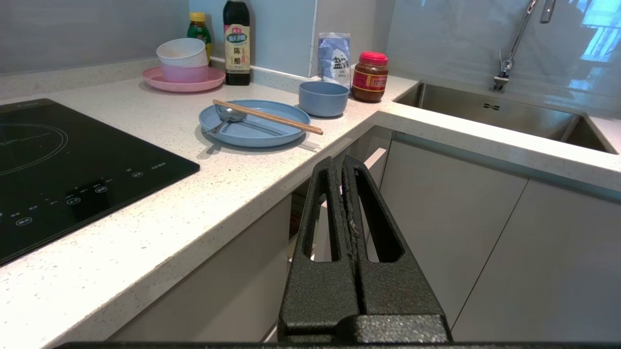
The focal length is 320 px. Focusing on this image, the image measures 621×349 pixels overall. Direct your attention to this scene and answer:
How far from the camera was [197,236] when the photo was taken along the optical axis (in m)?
0.34

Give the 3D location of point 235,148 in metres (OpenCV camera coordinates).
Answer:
(-0.124, -0.052, 0.522)

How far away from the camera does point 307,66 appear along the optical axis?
800mm

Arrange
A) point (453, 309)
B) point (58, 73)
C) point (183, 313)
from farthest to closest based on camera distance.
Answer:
point (453, 309)
point (58, 73)
point (183, 313)

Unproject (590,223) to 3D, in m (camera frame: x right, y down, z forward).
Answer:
(0.606, 0.095, 0.670)

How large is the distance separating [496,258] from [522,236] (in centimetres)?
9.2

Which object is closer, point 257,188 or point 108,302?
point 108,302

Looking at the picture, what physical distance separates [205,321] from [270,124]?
1.170ft

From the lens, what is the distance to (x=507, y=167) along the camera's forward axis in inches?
27.73

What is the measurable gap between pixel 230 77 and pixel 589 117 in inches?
40.62

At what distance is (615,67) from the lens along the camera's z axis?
961 mm

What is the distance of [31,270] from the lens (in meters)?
0.28

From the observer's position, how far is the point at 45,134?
482mm

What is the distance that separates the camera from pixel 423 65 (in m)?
1.22

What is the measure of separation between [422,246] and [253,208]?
65.3cm

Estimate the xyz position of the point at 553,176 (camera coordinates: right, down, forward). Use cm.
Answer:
(52.5, -0.7, 66.7)

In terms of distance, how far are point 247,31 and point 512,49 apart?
0.86m

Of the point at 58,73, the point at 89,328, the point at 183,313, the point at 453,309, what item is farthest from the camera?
the point at 453,309

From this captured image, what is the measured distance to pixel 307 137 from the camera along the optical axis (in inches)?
23.30

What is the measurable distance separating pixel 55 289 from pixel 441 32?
1.31m

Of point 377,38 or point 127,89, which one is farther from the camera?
point 377,38

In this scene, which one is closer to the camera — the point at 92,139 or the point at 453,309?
the point at 92,139

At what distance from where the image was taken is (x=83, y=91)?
68.9cm
